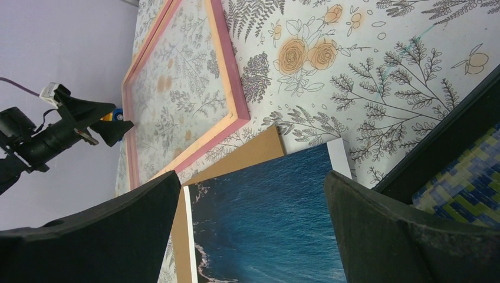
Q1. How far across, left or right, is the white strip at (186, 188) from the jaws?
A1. About 11.0 centimeters left.

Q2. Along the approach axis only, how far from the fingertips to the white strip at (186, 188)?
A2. Approx. 13.6 centimeters.

